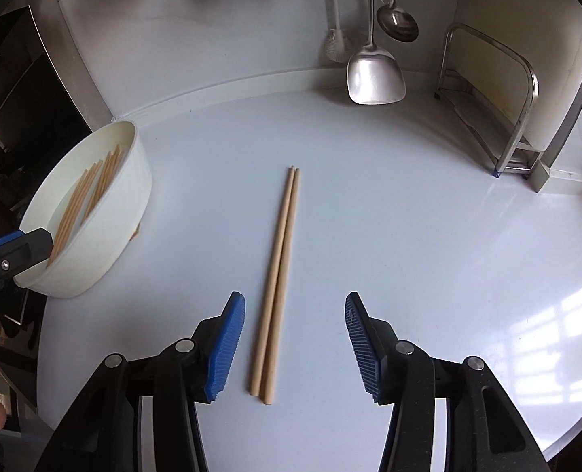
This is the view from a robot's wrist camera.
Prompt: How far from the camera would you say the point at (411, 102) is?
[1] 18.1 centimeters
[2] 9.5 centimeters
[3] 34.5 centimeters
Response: 3

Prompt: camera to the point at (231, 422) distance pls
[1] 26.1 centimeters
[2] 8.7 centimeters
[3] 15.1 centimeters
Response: 3

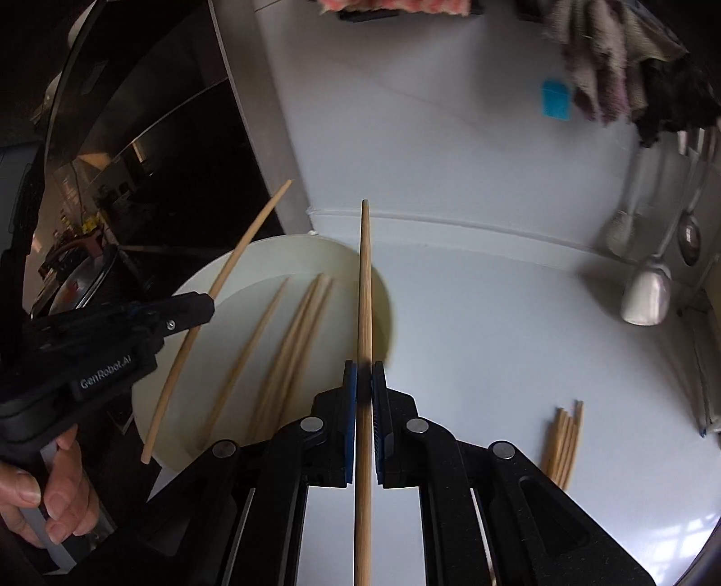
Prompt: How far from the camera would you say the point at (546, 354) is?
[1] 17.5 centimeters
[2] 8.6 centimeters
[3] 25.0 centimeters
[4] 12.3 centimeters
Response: 3

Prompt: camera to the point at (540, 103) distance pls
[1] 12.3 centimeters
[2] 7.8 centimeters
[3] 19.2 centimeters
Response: 3

